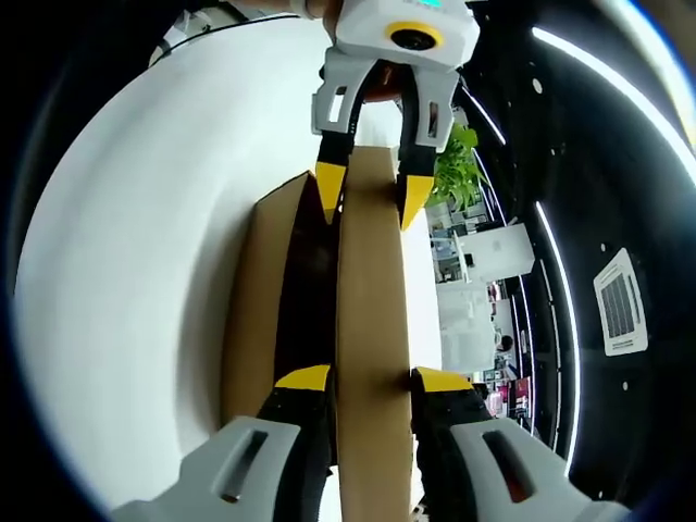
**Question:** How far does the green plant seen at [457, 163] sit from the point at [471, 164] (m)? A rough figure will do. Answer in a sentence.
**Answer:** The straight-line distance between the point at [471, 164] and the green plant seen at [457, 163] is 0.05 metres.

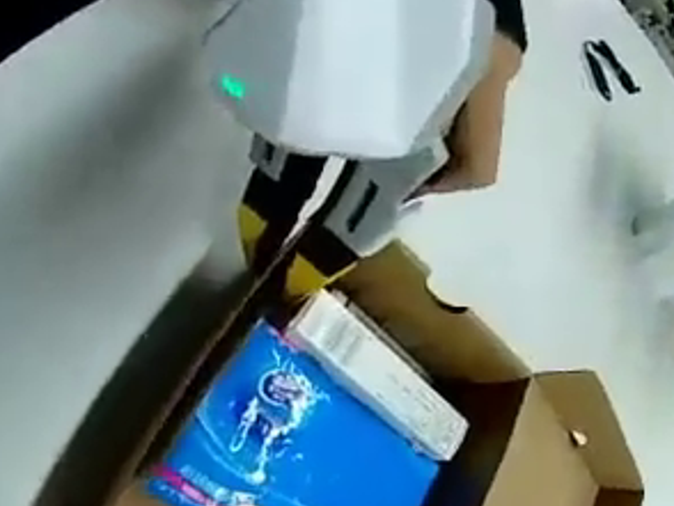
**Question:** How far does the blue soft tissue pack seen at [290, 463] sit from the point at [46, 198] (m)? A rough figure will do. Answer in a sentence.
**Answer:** The straight-line distance between the point at [46, 198] and the blue soft tissue pack seen at [290, 463] is 0.21 metres.

